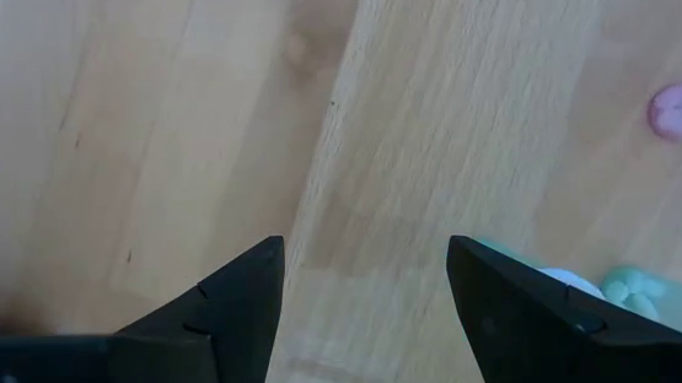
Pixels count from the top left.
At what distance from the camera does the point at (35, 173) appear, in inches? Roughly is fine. 8 in
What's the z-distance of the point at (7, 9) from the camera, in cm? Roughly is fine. 20 cm
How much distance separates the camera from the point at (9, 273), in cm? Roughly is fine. 21 cm
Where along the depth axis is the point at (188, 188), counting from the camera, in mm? 209 mm
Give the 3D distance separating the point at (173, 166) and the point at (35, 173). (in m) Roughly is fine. 0.08 m
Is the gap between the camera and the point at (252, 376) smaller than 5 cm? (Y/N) N
